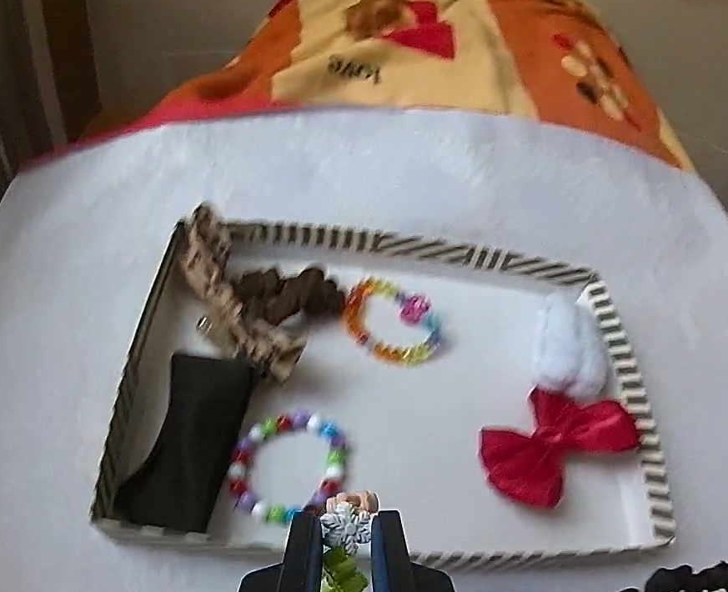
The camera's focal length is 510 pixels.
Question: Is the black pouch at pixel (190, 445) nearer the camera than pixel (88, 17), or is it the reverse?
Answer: the black pouch at pixel (190, 445)

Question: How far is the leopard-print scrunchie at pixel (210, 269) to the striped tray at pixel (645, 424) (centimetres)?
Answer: roughly 31.2 centimetres

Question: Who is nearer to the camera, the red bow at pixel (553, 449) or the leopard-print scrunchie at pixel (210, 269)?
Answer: the red bow

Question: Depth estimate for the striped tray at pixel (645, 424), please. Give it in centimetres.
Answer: roughly 30.0 centimetres

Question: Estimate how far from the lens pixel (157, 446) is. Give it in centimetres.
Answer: roughly 25.0 centimetres

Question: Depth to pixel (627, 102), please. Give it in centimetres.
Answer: roughly 57.3 centimetres

